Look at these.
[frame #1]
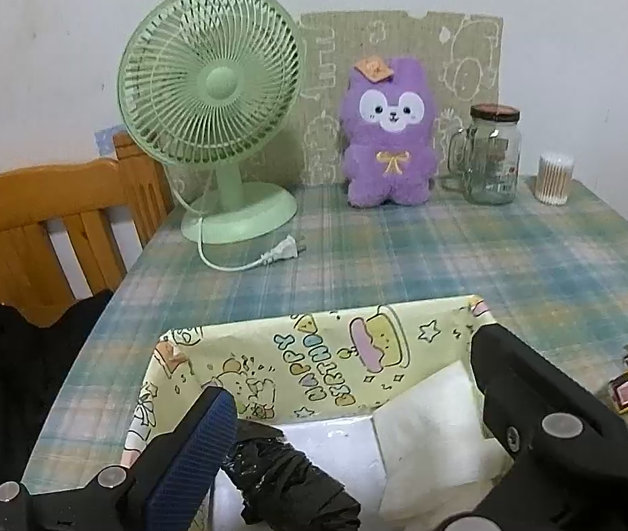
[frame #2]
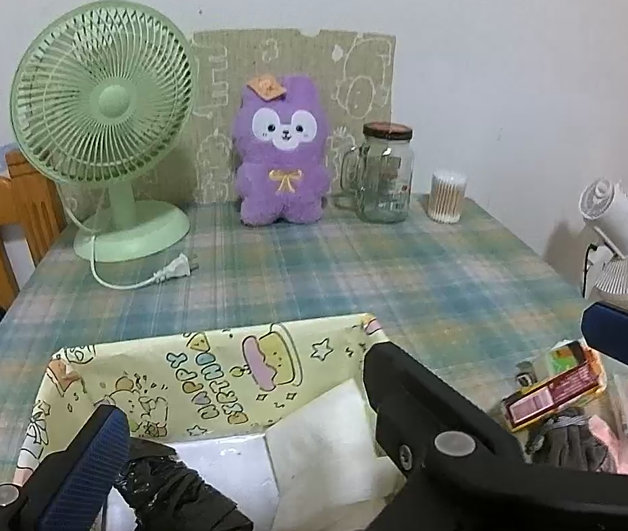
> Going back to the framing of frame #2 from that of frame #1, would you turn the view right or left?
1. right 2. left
1. right
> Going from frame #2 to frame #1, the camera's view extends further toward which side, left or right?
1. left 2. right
1. left
